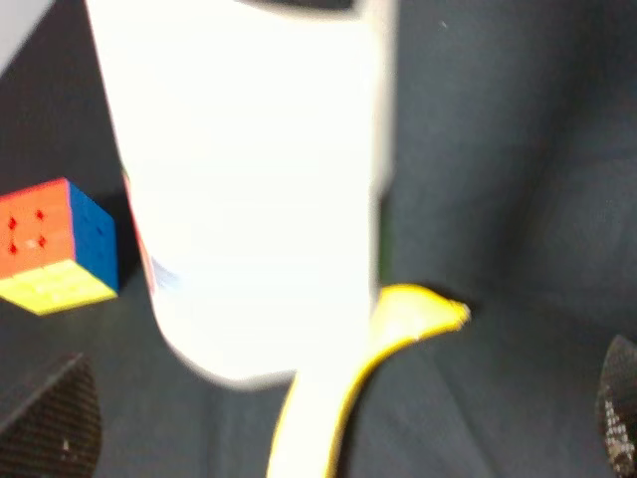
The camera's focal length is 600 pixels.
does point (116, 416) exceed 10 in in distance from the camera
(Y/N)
Y

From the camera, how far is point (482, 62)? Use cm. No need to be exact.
About 40 cm

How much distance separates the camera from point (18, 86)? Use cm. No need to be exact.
About 45 cm

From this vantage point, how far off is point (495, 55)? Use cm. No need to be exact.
About 40 cm

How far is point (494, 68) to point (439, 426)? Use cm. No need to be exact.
About 23 cm

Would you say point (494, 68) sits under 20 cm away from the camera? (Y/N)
N

